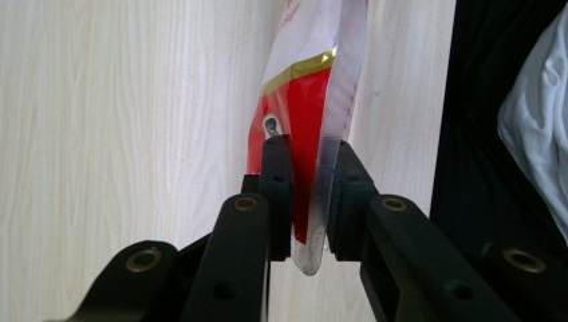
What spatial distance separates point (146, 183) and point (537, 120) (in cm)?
43.5

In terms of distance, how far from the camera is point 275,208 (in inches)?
3.35

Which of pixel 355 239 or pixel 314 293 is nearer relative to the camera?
pixel 355 239

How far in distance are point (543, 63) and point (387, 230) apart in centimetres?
36.3

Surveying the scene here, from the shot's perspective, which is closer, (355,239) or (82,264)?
(355,239)

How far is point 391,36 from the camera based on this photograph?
0.302 m

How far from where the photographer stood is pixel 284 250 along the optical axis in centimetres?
8.9

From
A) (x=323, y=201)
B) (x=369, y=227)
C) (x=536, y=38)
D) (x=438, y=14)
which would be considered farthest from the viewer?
(x=536, y=38)

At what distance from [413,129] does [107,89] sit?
355 mm

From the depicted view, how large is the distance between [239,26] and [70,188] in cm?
28.8

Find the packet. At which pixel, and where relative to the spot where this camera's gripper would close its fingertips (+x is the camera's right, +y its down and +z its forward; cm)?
[308, 86], offset (0.3, -1.9, -1.5)

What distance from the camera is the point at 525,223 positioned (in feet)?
1.114

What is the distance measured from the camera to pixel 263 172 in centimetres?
8.9

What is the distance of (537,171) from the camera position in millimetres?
308

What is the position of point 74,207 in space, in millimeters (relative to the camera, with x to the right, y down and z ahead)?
(-263, 58, 362)

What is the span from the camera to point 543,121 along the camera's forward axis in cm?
29.4

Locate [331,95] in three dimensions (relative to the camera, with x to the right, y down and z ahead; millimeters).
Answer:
(15, -20, 91)

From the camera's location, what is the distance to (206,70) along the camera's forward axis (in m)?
0.331
